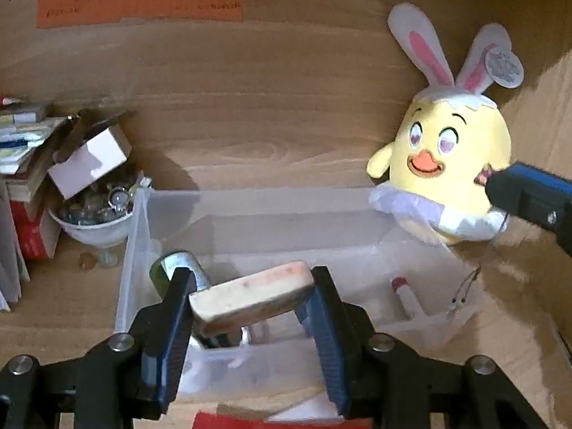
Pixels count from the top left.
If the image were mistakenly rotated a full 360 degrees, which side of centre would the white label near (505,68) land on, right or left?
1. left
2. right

2

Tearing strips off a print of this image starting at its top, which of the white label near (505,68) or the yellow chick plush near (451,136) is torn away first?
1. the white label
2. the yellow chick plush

1

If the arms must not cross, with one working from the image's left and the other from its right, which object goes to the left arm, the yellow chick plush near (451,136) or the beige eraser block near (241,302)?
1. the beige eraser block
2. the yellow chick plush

1

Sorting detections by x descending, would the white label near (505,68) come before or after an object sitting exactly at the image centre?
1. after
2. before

2

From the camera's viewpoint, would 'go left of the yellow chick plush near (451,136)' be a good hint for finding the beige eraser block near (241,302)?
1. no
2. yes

2

